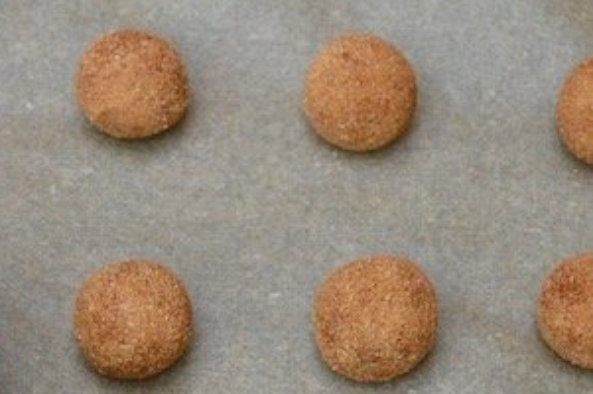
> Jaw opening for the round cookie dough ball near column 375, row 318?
39 millimetres
